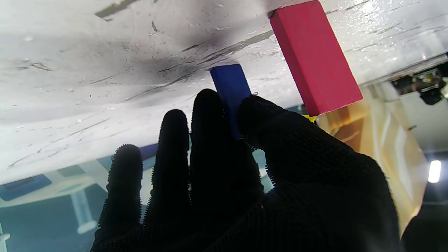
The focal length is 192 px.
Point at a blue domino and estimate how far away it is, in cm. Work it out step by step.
Pixel: (229, 82)
Endpoints: (224, 104), (251, 93)
Apparent size = √((251 − 224)² + (104 − 93)²) = 29 px
Actual size ≈ 1.7 cm
Depth = focal length × actual size / apparent size = 192 × 1.7 / 29 = 11.3 cm
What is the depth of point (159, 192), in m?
0.107
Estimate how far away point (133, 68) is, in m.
0.078
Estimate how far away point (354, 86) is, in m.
0.070
